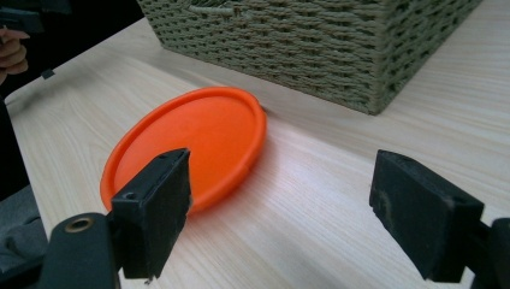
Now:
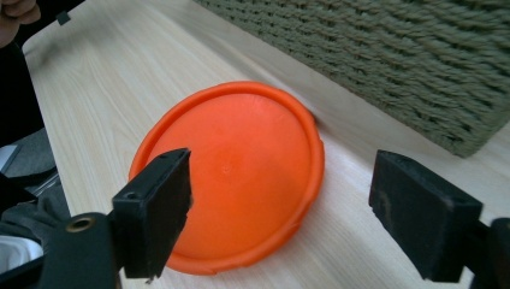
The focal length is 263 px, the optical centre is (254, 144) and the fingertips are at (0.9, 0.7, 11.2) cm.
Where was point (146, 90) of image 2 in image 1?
[121, 113]
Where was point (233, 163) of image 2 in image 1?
[197, 150]
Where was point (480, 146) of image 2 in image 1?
[384, 101]
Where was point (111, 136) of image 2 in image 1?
[87, 150]
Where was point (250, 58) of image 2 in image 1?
[212, 79]
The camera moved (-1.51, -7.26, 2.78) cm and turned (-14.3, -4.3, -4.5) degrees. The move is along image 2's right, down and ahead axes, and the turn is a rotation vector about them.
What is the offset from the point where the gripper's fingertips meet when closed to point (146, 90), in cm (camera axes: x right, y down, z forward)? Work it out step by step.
In image 1: (121, 113)
Lens distortion: small
Corrected for the turn = (121, 113) rotated by (14.3, 4.3, 4.5) degrees = (143, 35)
Parallax in y = 35 - 90 = -55 px
Pixels from centre = 35 - 144 = -109 px
Depth = (focal length × move down - pixels from centre × move ahead) / parallax = (263 × (-7.26) - (-109) × 2.78) / (-55) = (-1909.38 - (-303.02)) / (-55) = -1606.36 / (-55) = 29.2 cm
Right of the camera ≈ -12.2 cm
Down from the camera ≈ -6.0 cm
Offset = (right, down, depth) - fingertips = (-12.2, -6.0, 29.2) - (0.9, 0.7, 11.2) = (-13.1, -6.7, 18.0) cm
Is that point where the fingertips would close? no
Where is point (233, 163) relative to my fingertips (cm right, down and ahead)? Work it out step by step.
In image 1: (197, 150)
Lens distortion: small
Corrected for the turn = (197, 150) rotated by (14.3, 4.3, 4.5) degrees = (218, 80)
Parallax in y = 80 - 163 = -83 px
Pixels from centre = 80 - 144 = -64 px
Depth = (focal length × move down - pixels from centre × move ahead) / parallax = (263 × (-7.26) - (-64) × 2.78) / (-83) = (-1909.38 - (-177.92)) / (-83) = -1731.46 / (-83) = 20.9 cm
Right of the camera = (x - centre x) × depth / focal length = (233 - 254) × 20.9 / 263 = -1.7 cm
Down from the camera = (y - centre y) × depth / focal length = (163 - 144) × 20.9 / 263 = 1.5 cm
Offset = (right, down, depth) - fingertips = (-1.7, 1.5, 20.9) - (0.9, 0.7, 11.2) = (-2.6, 0.8, 9.7) cm
Is that point where the fingertips would close? no
